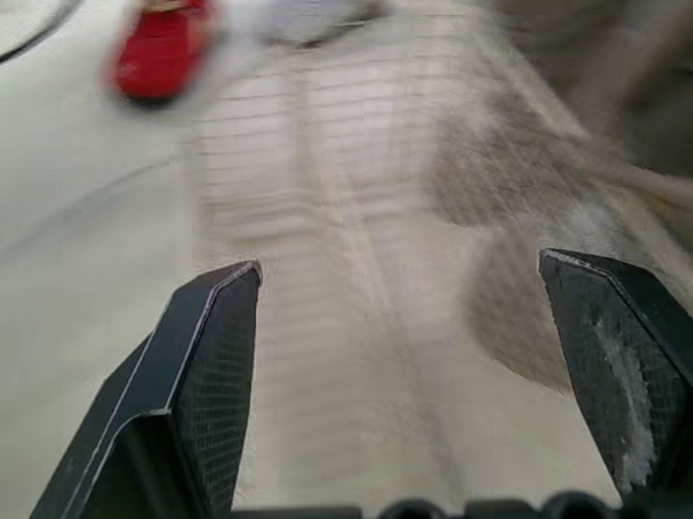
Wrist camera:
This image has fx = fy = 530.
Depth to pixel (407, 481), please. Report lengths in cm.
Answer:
It's roughly 28.0 centimeters from the lens.
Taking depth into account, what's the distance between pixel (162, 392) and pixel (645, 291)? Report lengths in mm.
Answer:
approx 65 millimeters
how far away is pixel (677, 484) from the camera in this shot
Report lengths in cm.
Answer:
Pixel (677, 484) sits about 6.3 centimeters away.
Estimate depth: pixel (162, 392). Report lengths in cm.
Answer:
I'd say 6.2 centimeters.
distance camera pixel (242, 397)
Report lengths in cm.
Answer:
That's 8.6 centimeters.
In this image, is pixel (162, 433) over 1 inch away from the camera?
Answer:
yep
